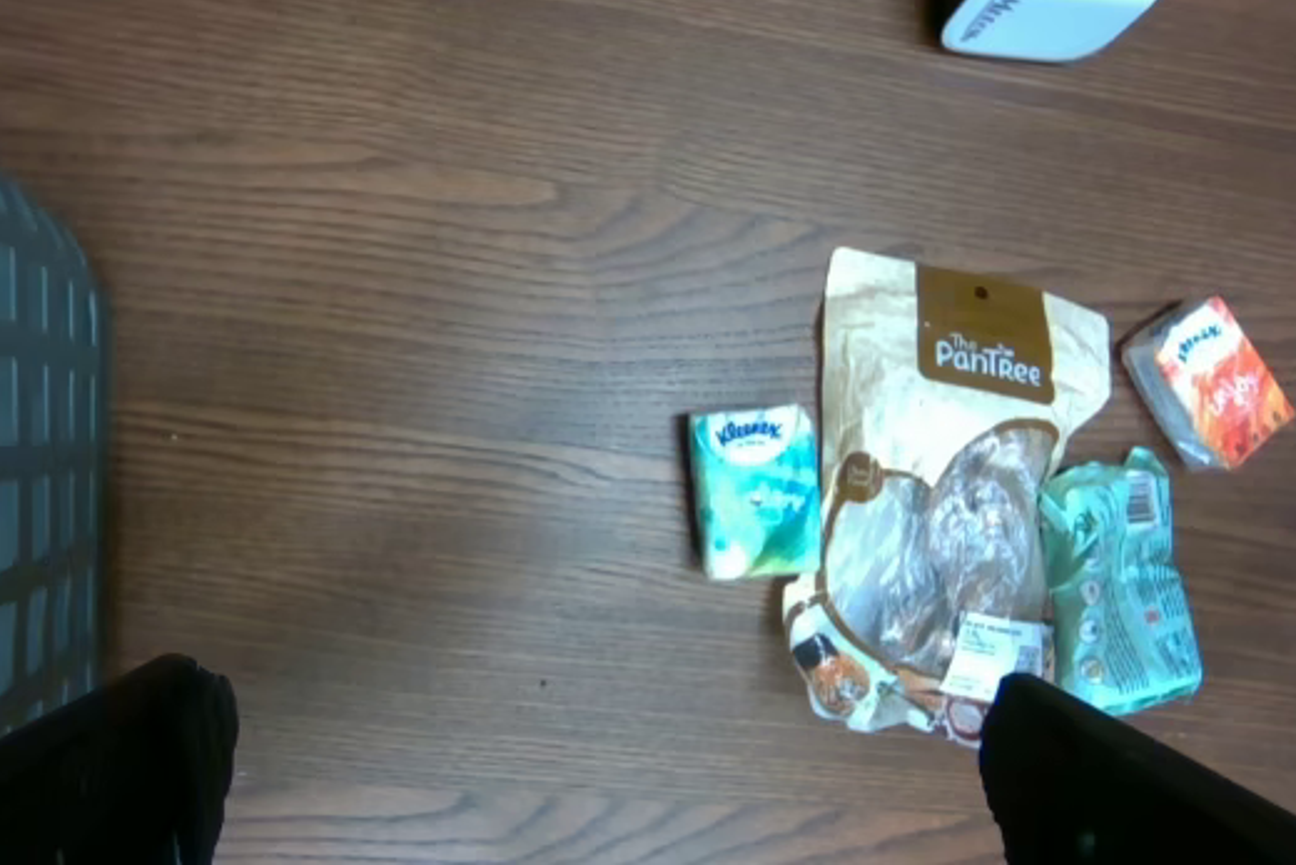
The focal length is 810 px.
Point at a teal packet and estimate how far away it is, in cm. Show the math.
Pixel: (1130, 666)
Edges: (1091, 465), (1136, 708)
Span in the image = sqrt((1136 - 1091)**2 + (708 - 465)**2) = 247 px
Actual span ~ 11.7 cm
Depth = focal length * actual span / span in the image = 810 * 11.7 / 247 = 38.4 cm
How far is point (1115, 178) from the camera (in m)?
0.425
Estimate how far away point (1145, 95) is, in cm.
42.9
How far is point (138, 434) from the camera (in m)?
0.352
